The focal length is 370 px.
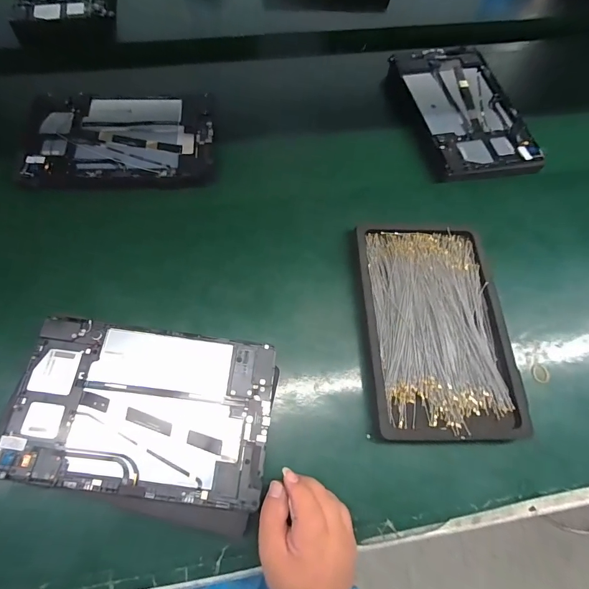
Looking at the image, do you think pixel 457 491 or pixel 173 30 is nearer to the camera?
pixel 457 491

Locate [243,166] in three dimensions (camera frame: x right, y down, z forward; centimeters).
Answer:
(-7.3, -17.6, 49.6)

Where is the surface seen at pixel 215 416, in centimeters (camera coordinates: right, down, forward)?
(-7.8, 11.7, 35.1)

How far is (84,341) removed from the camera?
35.8 centimetres

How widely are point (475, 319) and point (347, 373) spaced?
0.514 ft

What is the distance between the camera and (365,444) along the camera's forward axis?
389mm

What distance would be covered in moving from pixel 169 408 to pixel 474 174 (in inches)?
19.25

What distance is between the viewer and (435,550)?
1022mm

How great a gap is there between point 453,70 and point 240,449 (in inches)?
24.87

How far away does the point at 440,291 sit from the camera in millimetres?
431

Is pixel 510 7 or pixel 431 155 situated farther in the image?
pixel 510 7

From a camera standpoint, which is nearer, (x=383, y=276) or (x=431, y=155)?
(x=383, y=276)

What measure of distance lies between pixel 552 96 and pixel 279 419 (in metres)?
1.410

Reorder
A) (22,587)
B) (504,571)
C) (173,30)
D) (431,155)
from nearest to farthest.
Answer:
1. (22,587)
2. (431,155)
3. (504,571)
4. (173,30)

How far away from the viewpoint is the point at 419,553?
101.3 centimetres

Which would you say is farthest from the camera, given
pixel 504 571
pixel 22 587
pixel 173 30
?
pixel 173 30

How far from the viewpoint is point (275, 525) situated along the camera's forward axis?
306mm

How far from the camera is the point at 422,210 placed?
541mm

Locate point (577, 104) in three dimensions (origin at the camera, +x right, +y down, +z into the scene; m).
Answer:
(0.855, -0.584, 1.201)

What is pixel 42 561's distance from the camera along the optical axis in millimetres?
314

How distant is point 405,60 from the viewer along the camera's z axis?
59.4cm

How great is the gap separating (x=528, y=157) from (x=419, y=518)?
484 mm

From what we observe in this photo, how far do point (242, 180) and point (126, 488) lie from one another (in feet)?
1.250
